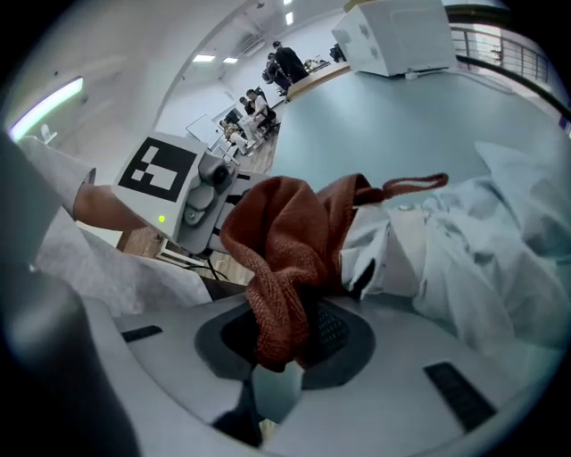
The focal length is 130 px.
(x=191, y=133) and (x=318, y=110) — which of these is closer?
(x=318, y=110)

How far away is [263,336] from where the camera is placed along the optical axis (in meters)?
0.066

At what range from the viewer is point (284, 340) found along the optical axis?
0.220 feet

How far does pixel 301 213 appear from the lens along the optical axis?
99 mm

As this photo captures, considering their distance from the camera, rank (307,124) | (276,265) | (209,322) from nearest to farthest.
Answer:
(209,322) → (276,265) → (307,124)

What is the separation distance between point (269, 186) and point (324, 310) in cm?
9.7

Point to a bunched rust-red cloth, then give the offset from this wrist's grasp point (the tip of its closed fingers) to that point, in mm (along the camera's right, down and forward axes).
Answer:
(286,240), offset (6, -41, -11)

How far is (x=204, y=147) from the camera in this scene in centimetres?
10.3

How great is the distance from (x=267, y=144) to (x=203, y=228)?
134.21 inches

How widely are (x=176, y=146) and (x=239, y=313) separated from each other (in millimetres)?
138

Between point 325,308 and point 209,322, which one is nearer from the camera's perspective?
point 209,322

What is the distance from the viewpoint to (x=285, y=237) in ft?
0.316

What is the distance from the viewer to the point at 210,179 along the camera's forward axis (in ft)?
0.351

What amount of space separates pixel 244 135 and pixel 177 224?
393.2 cm

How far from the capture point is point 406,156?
0.135 m

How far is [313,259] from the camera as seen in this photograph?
0.089 metres

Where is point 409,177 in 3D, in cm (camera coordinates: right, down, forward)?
(14.4, -5.5, 12.3)

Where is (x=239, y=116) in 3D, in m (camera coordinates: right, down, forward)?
(-1.671, -3.664, 3.736)
